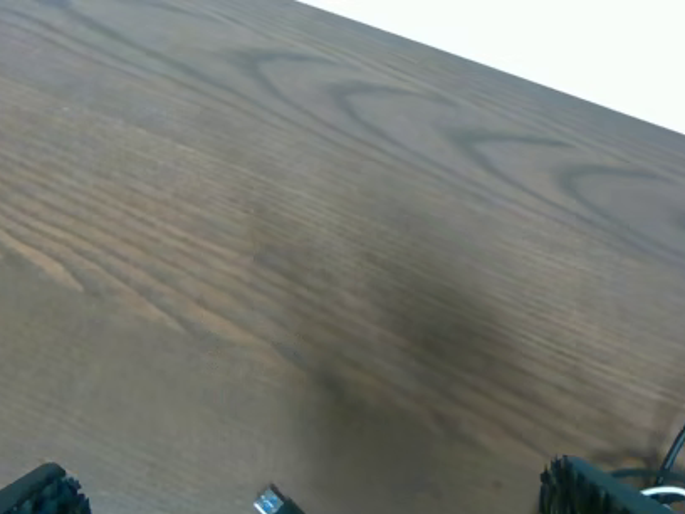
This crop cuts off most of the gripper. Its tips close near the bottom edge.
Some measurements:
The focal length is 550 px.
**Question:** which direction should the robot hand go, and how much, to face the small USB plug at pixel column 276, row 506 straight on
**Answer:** left 1.9 centimeters; down 16.6 centimeters

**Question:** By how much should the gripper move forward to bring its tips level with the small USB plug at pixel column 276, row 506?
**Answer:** 15.5 centimeters

